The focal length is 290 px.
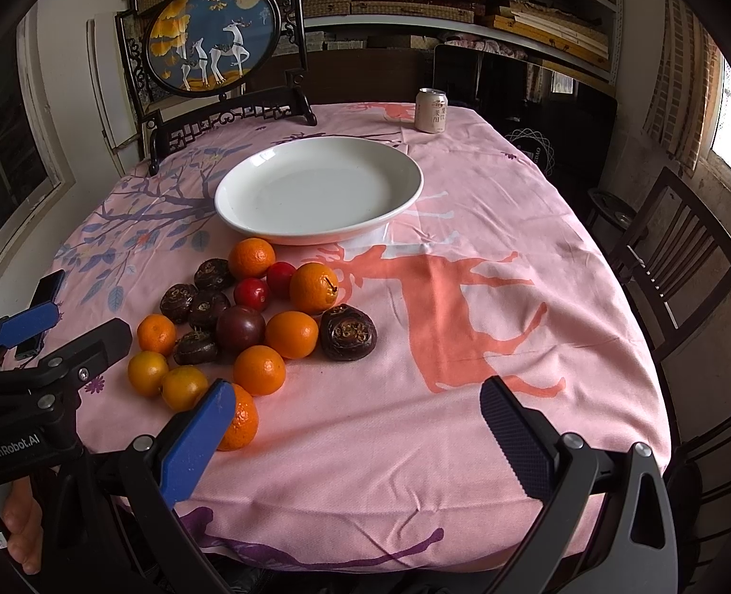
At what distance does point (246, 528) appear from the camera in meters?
0.13

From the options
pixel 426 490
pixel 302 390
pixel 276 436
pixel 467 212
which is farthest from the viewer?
pixel 467 212

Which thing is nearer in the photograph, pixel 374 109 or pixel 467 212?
pixel 467 212

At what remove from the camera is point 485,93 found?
2320 millimetres

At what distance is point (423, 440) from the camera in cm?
16.8

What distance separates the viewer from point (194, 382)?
16.9 cm

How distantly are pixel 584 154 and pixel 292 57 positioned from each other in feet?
4.80

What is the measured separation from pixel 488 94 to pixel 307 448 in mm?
3290

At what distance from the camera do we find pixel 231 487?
141mm

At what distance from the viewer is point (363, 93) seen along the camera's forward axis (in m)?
1.03

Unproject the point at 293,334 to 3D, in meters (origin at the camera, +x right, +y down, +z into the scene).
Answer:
(-0.050, 0.026, 0.198)

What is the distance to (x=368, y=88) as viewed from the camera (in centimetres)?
101.7

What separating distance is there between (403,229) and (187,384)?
25.3cm

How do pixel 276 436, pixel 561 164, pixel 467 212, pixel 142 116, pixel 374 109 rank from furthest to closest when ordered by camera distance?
pixel 561 164 → pixel 374 109 → pixel 142 116 → pixel 467 212 → pixel 276 436

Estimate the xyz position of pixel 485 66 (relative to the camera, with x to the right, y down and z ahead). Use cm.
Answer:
(131.8, -249.1, 223.2)

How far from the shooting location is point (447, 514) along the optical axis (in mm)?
136

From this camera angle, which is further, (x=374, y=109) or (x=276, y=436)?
(x=374, y=109)

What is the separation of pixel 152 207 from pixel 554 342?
57.0 centimetres

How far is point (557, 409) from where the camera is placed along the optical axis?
0.17 metres

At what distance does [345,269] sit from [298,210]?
4.32 inches

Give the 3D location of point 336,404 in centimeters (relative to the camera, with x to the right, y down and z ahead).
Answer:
(-2.0, 7.4, 19.1)

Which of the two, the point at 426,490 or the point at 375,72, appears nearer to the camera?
the point at 426,490

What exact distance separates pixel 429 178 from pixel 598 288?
26.4 centimetres
